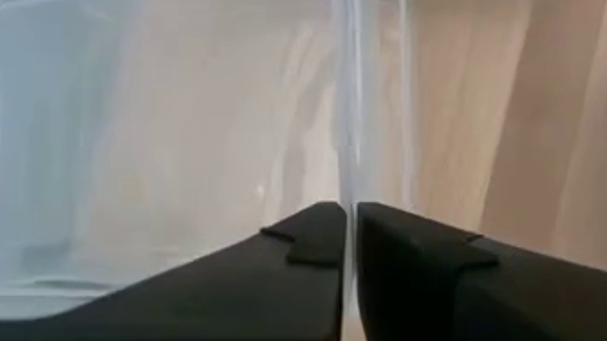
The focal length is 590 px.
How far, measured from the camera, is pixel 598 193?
359 millimetres

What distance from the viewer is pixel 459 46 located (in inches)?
15.56

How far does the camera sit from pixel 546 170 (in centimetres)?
37.0

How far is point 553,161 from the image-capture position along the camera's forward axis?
36.9 cm

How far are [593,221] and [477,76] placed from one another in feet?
0.378

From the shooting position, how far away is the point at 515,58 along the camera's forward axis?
382 millimetres

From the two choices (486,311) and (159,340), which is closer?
(159,340)

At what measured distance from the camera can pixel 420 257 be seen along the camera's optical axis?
7.5 centimetres

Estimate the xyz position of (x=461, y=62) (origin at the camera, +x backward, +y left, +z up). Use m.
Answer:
(-0.394, -0.107, 0.074)

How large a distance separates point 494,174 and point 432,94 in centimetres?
6.7

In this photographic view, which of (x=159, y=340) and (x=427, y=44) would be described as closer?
(x=159, y=340)

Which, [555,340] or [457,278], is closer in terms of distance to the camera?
[555,340]

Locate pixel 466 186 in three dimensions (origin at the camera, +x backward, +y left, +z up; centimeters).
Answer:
(-38.6, -10.7, -1.0)

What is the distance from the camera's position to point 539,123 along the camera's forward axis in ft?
1.227

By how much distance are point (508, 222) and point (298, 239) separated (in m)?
0.327

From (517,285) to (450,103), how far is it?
35.0 cm

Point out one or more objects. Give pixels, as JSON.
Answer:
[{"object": "clear basket", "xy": [80, 36]}]

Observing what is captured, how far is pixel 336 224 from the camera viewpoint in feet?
0.296
